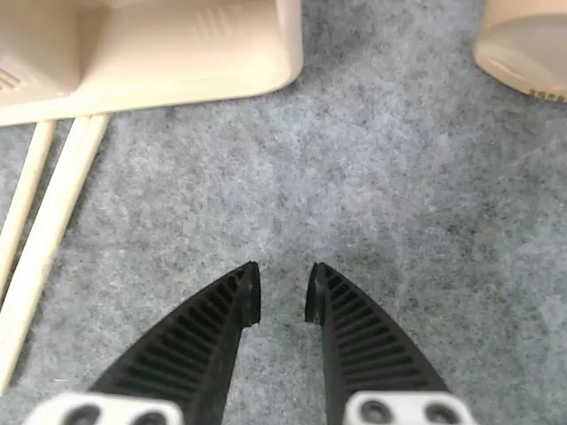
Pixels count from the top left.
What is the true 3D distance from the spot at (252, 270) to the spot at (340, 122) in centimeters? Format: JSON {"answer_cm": 6.3}
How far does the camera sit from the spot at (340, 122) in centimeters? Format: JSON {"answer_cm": 14.4}
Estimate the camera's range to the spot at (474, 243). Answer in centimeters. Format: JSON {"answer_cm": 13.8}
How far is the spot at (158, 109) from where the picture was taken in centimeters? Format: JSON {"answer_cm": 14.7}
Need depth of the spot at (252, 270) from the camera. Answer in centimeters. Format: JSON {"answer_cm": 12.1}
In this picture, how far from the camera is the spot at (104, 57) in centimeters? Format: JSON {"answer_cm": 14.9}
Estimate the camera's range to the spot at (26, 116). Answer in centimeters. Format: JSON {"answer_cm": 14.8}
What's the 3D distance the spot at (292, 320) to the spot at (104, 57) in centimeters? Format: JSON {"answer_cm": 11.9}
